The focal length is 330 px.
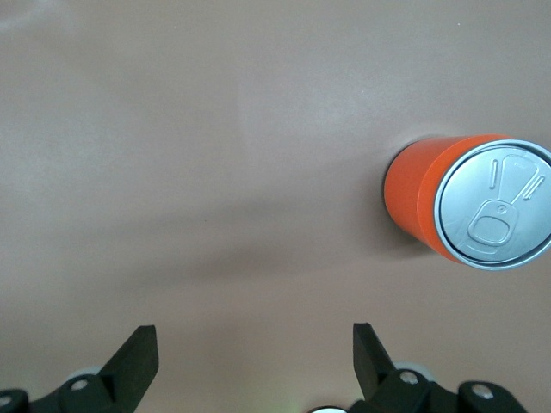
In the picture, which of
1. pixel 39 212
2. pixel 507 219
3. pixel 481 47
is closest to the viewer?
pixel 507 219

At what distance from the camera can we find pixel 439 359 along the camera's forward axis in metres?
0.676

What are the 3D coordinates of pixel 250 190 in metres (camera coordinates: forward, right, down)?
(0.624, -0.052, -0.032)

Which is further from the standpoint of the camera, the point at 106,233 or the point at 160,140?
the point at 106,233

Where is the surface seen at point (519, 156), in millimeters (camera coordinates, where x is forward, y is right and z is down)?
(401, 294, -63)

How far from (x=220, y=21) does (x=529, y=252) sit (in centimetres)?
58.4

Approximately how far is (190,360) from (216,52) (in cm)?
61.4

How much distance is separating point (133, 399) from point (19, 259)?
2.367 feet

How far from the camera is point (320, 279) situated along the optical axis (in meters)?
0.654

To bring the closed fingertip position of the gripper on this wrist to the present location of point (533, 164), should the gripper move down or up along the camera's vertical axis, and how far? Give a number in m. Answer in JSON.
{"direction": "up", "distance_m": 0.112}

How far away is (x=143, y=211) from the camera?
641mm

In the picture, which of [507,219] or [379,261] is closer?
[507,219]

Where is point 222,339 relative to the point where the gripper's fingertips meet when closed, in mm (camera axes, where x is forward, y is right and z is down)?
(525, -104, 214)

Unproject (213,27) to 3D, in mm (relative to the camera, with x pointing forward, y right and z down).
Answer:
(570, -111, -312)

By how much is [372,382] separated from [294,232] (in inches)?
20.16

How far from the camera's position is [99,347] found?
705mm

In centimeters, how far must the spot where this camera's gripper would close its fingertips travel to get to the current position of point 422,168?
39.2

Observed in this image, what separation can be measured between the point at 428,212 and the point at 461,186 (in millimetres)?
51

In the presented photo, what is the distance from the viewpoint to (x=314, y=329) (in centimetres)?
67.5

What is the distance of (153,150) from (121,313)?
0.348 metres

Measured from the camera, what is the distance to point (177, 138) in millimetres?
610

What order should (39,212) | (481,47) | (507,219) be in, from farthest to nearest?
(39,212), (481,47), (507,219)

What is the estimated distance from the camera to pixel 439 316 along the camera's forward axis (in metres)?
0.658

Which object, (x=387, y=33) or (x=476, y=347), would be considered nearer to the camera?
(x=387, y=33)

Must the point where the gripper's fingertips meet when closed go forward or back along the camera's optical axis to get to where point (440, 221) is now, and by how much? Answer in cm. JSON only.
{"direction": "forward", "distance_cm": 25.8}

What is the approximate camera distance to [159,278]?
2.191 feet

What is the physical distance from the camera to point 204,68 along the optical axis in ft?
1.915
